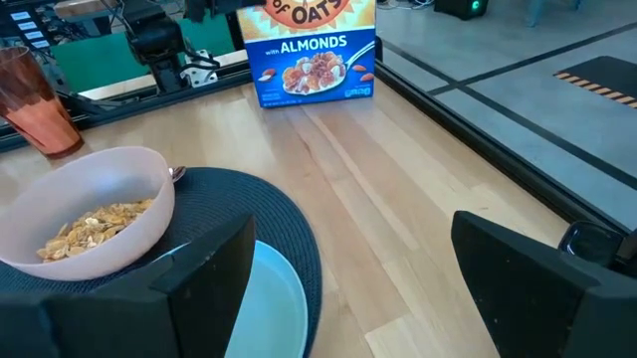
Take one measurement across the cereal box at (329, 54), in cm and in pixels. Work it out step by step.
Real size ≈ 19.9 cm
Edge pixels: (248, 54), (374, 54)
Apparent size = 374 - 248 = 126 px
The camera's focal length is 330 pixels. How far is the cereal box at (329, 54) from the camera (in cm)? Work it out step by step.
Depth = focal length * real size / apparent size = 330 * 19.9 / 126 = 52.1 cm
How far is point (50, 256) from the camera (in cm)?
34.7
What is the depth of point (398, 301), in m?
0.292
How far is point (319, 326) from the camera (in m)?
0.283
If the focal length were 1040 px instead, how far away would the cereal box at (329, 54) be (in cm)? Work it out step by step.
Depth = focal length * real size / apparent size = 1040 * 19.9 / 126 = 164.3 cm
